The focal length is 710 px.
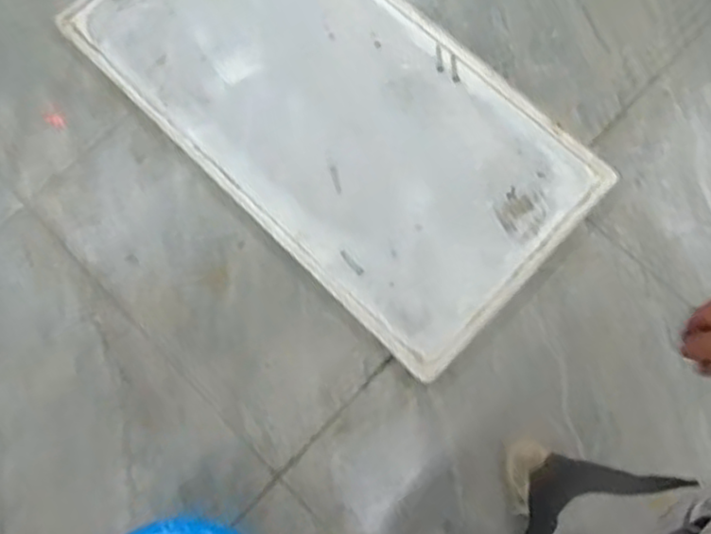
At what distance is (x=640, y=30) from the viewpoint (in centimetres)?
150.5

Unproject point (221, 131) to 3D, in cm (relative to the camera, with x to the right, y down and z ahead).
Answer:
(-28.5, -29.1, 152.9)

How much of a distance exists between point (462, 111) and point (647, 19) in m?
0.474

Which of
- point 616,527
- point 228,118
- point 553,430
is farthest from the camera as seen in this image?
point 228,118

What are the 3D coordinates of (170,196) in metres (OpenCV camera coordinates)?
(-0.395, -0.154, 1.547)

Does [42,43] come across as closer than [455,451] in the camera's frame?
No

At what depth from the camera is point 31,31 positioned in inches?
65.22

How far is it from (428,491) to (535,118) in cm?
78.2

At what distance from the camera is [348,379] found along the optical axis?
1.398 m

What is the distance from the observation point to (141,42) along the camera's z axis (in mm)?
1629

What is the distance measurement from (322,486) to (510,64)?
95.6cm

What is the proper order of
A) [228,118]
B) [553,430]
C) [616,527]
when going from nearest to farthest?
[616,527] < [553,430] < [228,118]

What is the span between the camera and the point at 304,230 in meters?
1.466

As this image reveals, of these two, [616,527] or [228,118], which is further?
[228,118]

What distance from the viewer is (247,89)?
155.5 cm

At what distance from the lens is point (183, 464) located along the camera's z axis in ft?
4.628

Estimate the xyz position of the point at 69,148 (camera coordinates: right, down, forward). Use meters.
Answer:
(-0.628, -0.262, 1.597)

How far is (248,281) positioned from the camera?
1481 mm

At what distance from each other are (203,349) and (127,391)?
167mm

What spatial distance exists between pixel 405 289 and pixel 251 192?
0.381 metres

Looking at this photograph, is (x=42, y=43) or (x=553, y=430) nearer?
(x=553, y=430)

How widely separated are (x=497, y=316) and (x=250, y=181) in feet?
1.906

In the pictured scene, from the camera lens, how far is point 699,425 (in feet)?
4.340
